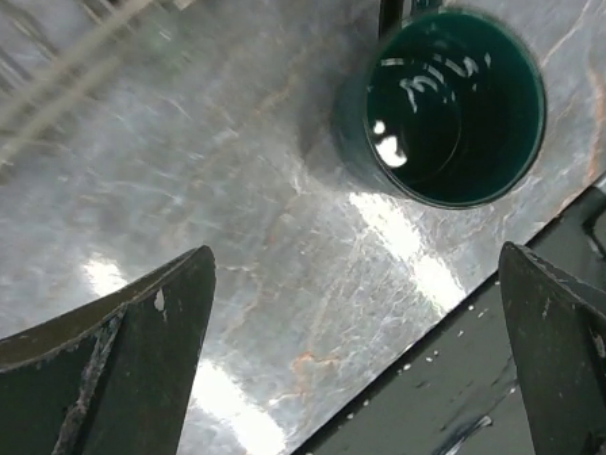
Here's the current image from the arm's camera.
closest between pixel (361,255) and pixel (94,45): Pixel (94,45)
pixel (167,48) depth: 20.3 cm
spatial distance pixel (233,34) to pixel (94,45): 10.8 cm
3D dist pixel (167,48) to pixel (361,255): 16.1 cm
pixel (336,176) depth from viewpoint: 30.4 cm
pixel (233,34) camera distance: 28.8 cm
range to pixel (593,141): 32.5 cm
